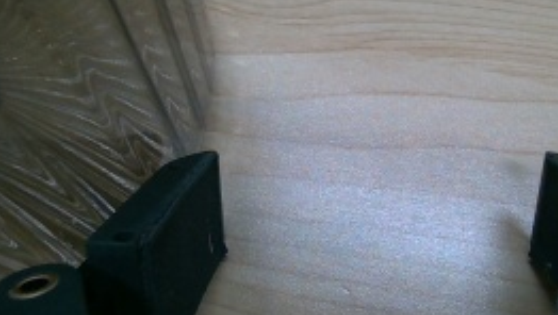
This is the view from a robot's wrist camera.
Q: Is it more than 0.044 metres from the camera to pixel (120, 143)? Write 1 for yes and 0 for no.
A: 1
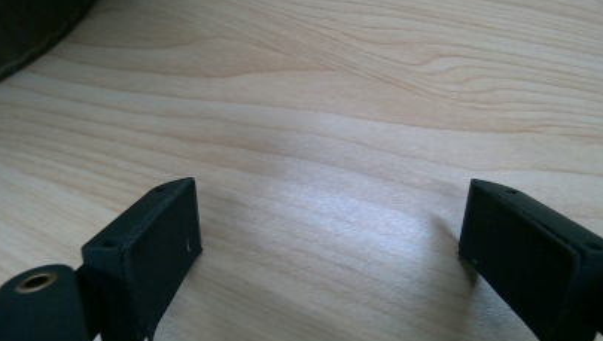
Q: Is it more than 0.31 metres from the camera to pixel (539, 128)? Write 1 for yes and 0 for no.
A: 0
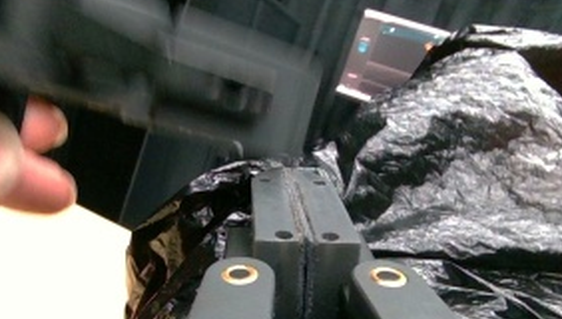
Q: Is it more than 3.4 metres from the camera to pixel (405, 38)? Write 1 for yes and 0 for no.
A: 0
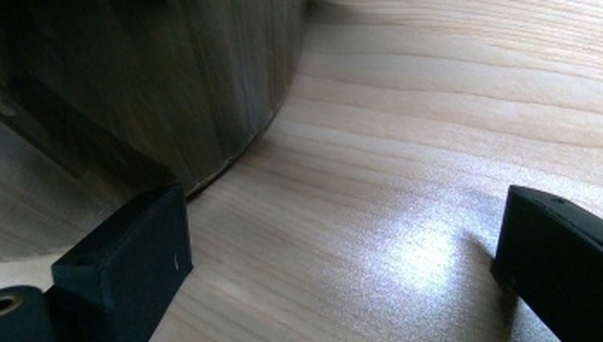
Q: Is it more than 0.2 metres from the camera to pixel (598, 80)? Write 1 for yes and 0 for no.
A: 0
